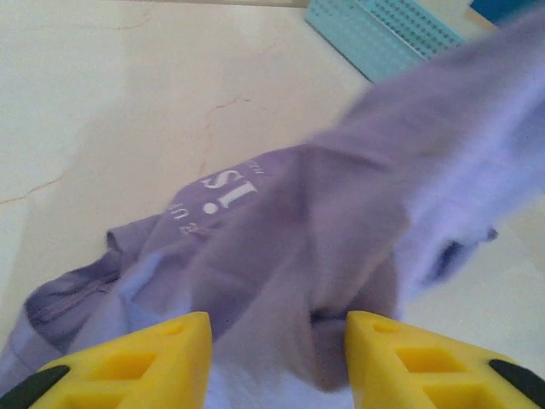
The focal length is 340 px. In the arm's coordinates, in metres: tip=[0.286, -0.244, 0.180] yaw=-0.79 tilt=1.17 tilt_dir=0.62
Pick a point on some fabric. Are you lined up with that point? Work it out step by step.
Fabric: at (324, 227)
Where the gripper would land if lowered straight down: (262, 344)
Offset right in the picture ≈ 0.009 m
Offset up in the picture ≈ 0.026 m
Picture right, in the arm's axes = (cos(yaw), sin(yaw)) = (cos(-0.79), sin(-0.79)) = (0.704, -0.710)
Picture up, in the arm's axes = (-sin(yaw), cos(yaw)) = (0.710, 0.704)
Move = offset right * picture right + offset up * picture up = 0.009 * (0.704, -0.710) + 0.026 * (0.710, 0.704) = (0.025, 0.012) m
New position = tip + move = (0.286, -0.244) + (0.025, 0.012) = (0.311, -0.232) m
Length of the move = sqrt(0.025^2 + 0.012^2) = 0.028 m
Lined up (within 0.02 m)? 0.028 >= 0.02, so no
